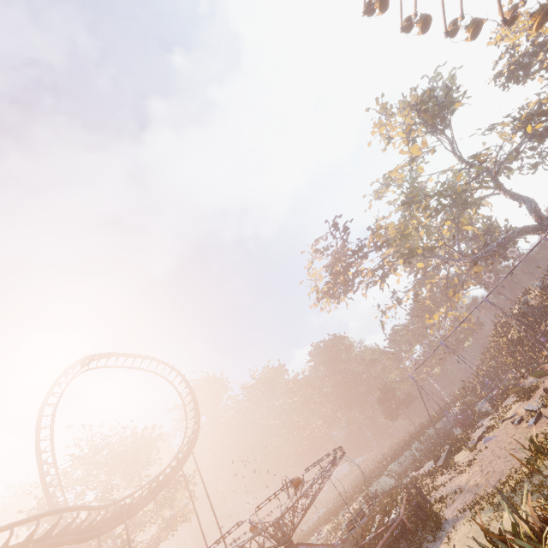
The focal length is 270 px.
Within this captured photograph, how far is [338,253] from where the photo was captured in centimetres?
3378

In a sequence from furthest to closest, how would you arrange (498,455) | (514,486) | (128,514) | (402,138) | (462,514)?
(402,138)
(128,514)
(498,455)
(462,514)
(514,486)

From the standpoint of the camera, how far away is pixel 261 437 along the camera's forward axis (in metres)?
67.6

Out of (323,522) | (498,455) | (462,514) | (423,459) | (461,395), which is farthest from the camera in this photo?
(461,395)

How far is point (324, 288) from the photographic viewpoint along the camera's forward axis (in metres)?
41.4

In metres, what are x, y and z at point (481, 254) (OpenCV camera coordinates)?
(24.03, -2.23, 31.70)

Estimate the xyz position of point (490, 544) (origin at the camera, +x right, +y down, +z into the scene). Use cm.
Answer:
(437, 546, 554)

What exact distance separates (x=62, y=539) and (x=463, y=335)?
65.4 meters

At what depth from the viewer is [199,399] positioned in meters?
76.7

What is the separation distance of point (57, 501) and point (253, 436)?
5266 centimetres

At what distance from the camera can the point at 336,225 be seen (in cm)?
3447

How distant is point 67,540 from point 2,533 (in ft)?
276

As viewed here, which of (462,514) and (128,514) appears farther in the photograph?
(128,514)

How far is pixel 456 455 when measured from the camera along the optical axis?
18.5 metres

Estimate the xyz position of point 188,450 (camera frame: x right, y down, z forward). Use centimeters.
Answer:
(-809, 1679, 2602)

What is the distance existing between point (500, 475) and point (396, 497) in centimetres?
612

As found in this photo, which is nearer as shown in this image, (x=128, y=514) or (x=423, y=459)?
(x=128, y=514)

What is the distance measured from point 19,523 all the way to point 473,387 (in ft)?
139

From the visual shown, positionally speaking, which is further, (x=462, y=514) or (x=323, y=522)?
(x=323, y=522)

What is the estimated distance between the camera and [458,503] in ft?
33.9

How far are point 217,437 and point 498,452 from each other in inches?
2651

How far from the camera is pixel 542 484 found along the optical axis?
23.2ft

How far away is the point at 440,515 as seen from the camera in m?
9.75
